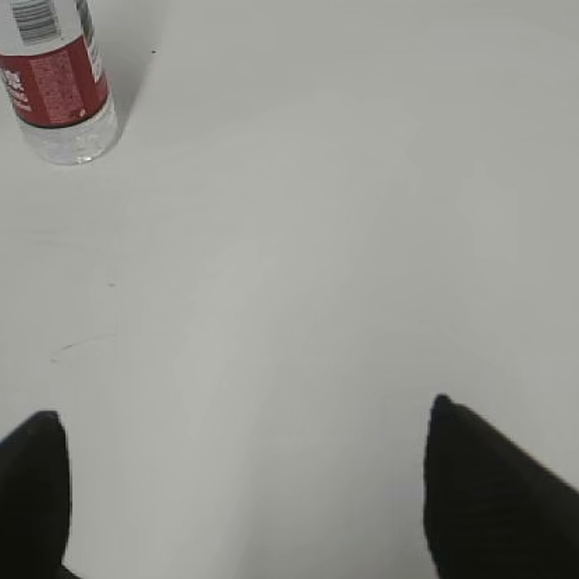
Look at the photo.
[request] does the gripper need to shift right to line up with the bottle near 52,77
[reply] no
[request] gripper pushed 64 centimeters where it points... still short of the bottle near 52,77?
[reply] no
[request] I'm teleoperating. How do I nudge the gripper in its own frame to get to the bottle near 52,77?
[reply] 10.6 centimeters to the left, 3.1 centimeters up and 31.8 centimeters forward
